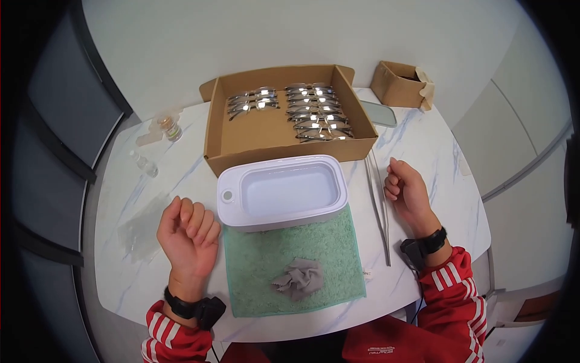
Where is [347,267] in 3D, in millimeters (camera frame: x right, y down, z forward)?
(94, 156, 304)

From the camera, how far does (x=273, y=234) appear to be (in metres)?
0.330

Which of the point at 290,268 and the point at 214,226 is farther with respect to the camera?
the point at 290,268

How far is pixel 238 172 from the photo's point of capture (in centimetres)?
29.9

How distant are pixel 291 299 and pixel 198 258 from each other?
0.560 ft

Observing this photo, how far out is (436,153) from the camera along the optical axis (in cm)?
41.9

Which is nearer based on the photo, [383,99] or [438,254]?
[438,254]

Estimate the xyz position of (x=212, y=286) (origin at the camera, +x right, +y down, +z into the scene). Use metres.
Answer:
(-0.155, 0.195, 0.281)

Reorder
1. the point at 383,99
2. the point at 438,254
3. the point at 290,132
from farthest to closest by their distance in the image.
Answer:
1. the point at 383,99
2. the point at 290,132
3. the point at 438,254

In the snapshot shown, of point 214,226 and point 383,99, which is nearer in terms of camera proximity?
point 214,226

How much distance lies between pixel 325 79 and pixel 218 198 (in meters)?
0.449

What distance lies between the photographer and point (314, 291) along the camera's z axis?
28.2cm

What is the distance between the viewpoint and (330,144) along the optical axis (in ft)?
1.077

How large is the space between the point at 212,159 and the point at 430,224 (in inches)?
16.36

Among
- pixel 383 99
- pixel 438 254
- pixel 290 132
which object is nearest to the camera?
pixel 438 254

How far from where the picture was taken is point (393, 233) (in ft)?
1.087

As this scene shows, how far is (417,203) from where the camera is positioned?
281mm

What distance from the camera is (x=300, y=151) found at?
0.326m

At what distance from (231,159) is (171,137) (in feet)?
0.817

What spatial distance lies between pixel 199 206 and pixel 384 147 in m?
0.420

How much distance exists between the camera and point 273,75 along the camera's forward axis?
0.455m

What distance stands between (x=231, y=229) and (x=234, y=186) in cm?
9.4

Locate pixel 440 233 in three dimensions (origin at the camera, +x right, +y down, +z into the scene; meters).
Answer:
(0.269, 0.095, 0.256)
